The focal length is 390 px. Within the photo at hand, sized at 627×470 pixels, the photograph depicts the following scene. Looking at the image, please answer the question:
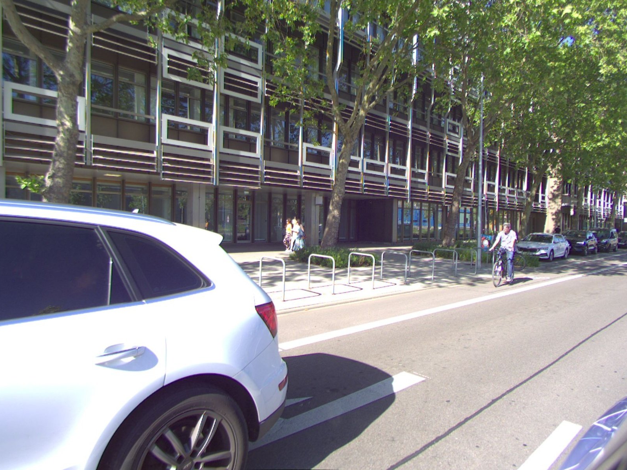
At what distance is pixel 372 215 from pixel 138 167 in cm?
1828

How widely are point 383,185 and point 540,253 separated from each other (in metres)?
9.98

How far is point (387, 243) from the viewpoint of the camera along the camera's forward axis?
27.6 meters

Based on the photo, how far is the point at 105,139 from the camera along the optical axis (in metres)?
13.5

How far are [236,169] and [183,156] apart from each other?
7.80 ft

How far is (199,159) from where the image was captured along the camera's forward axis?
1599cm

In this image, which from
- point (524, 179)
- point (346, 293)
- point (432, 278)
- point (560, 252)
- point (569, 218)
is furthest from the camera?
point (569, 218)

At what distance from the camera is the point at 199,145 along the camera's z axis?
52.5 feet

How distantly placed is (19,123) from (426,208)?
1041 inches

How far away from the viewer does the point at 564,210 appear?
46629 mm

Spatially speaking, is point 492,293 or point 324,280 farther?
point 324,280

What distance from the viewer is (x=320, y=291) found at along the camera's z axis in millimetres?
9285

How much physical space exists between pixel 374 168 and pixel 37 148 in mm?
18923

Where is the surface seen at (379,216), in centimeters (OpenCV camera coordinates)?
(477, -130, 2838)

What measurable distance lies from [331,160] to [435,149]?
1372cm

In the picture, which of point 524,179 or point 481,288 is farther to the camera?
point 524,179

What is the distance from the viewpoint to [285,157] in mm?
20603

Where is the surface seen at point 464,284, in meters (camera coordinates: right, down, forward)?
(4.26, 1.35, 11.29)

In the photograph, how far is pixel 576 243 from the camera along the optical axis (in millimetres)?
25778

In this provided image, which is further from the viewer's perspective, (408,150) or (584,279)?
(408,150)

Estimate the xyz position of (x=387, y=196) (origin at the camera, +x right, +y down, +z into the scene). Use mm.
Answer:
(5243, -2637, 27920)

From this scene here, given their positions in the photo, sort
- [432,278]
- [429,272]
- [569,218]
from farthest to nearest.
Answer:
1. [569,218]
2. [429,272]
3. [432,278]

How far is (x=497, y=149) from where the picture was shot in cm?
3652
